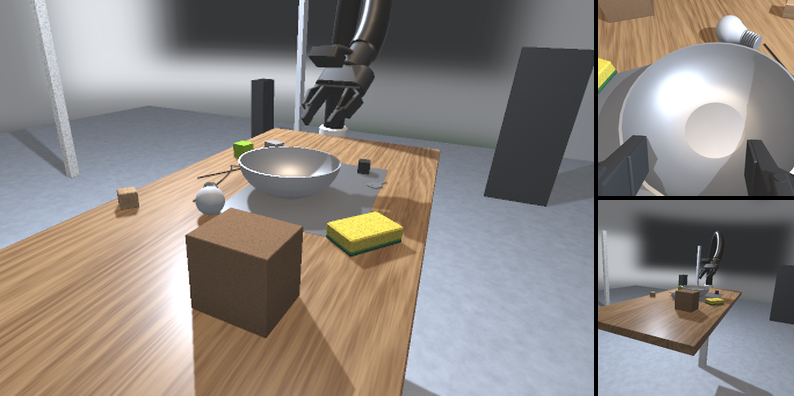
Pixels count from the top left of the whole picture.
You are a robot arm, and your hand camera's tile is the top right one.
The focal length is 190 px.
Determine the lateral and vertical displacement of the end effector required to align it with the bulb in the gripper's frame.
4.0 cm right, 7.7 cm up.
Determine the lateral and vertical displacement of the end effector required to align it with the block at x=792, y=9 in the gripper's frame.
14.8 cm right, 12.2 cm up.
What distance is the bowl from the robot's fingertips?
14.4 cm.
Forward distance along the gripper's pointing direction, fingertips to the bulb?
22.0 cm.
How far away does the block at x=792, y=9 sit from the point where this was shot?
35.1 cm.
